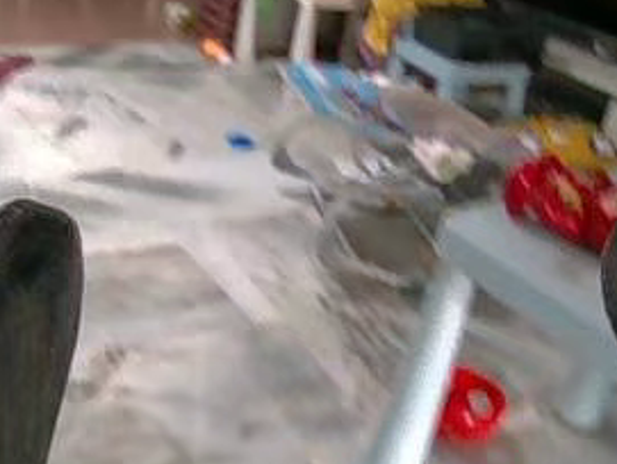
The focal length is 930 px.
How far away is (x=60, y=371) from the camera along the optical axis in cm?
10.3

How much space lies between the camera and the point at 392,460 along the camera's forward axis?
1218 millimetres

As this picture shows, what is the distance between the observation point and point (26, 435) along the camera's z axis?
0.080 metres

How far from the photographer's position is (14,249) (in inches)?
3.36

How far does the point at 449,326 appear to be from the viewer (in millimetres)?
1119

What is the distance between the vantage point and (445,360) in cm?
114.0

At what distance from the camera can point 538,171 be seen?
108.8 centimetres
